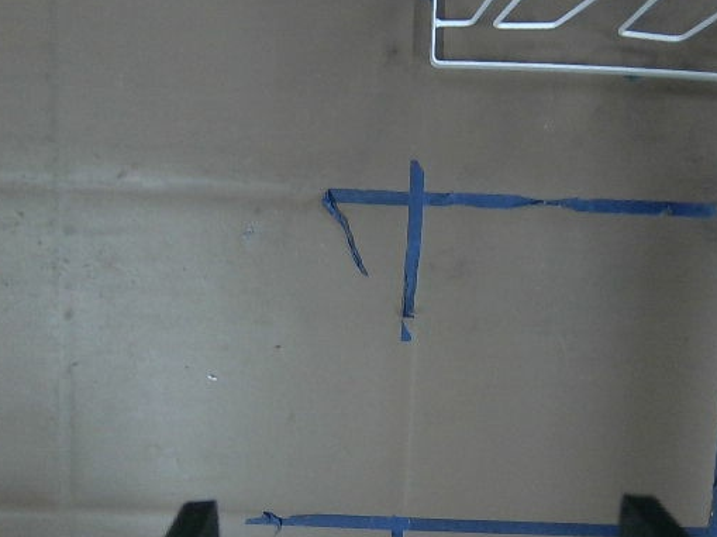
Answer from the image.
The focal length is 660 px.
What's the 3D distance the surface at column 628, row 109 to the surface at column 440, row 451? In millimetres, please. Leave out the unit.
278
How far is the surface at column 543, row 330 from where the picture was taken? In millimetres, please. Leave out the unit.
471
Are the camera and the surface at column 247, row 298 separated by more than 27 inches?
nope
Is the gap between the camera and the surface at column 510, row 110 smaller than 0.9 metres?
yep
